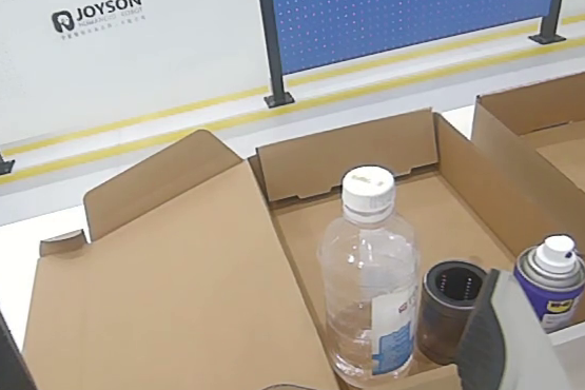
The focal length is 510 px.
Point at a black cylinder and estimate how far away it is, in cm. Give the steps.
Position in the image: (451, 290)
Edges: (424, 355), (461, 261)
Size in the image = sqrt((461 - 424)^2 + (355 - 261)^2) = 101 px
True size: about 8.0 cm
Distance from the camera = focal length * true size / size in the image = 510 * 8.0 / 101 = 40.4 cm
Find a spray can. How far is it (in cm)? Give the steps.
Position in the image: (554, 274)
Edges: (537, 245), (574, 313)
Size in the image = sqrt((574 - 537)^2 + (313 - 245)^2) = 77 px
True size: about 5.2 cm
Distance from the camera = focal length * true size / size in the image = 510 * 5.2 / 77 = 34.4 cm
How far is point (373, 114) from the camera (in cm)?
222.6
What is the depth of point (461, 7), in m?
2.446
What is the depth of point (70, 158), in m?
2.393
